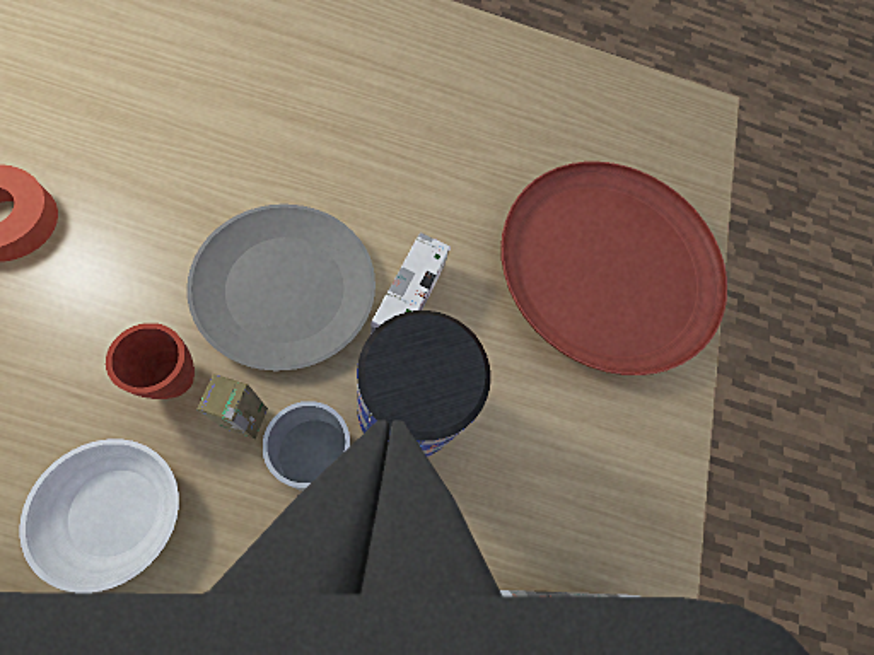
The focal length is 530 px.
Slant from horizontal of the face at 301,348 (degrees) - 23°
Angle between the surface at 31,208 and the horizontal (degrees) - 1°
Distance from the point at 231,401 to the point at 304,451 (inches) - 3.2in
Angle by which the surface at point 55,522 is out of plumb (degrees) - 53°
